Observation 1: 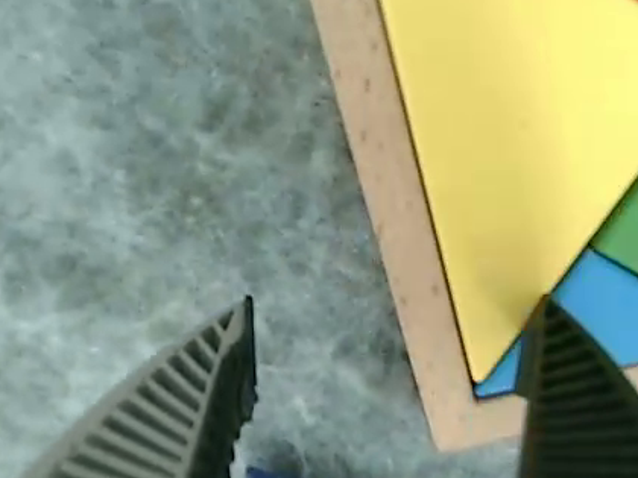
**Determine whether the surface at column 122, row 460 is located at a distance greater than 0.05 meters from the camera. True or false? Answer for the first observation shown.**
true

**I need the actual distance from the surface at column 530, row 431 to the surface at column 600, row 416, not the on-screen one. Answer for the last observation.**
0.010 meters

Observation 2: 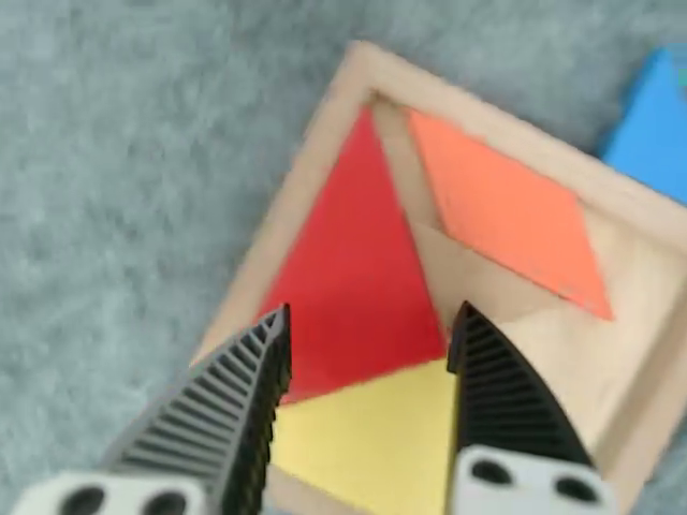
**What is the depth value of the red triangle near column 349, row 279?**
0.119 meters

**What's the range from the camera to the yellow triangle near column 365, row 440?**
0.125 meters

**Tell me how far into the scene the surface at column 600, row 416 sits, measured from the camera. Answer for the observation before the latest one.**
0.093 meters

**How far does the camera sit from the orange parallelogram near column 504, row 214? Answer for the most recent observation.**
0.117 meters

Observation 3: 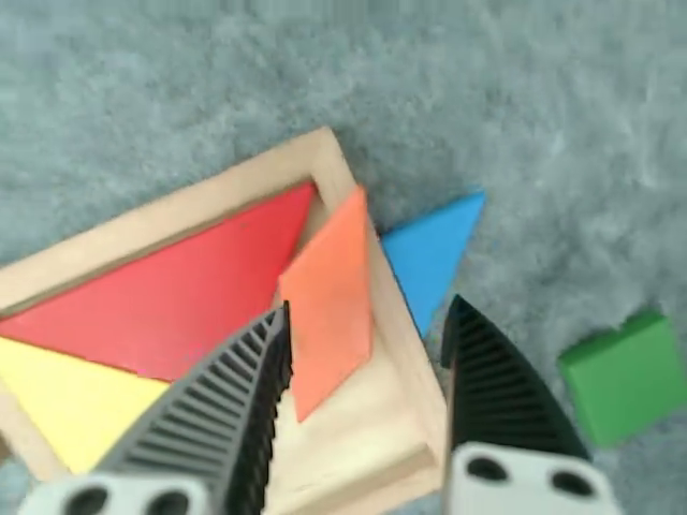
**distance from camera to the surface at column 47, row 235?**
0.132 meters

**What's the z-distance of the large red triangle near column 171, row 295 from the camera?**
0.130 meters

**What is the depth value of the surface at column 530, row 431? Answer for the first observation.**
0.092 meters

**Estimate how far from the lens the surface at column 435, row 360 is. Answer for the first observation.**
0.121 meters

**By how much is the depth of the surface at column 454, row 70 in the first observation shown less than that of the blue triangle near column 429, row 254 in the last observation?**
0.032 meters

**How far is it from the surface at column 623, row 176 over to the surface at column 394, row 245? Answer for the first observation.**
0.038 meters

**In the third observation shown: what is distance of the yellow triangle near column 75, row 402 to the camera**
0.139 meters

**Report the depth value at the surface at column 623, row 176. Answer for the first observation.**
0.111 meters

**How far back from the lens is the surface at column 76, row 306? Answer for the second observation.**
0.127 meters

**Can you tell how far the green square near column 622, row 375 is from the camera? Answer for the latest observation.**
0.150 meters

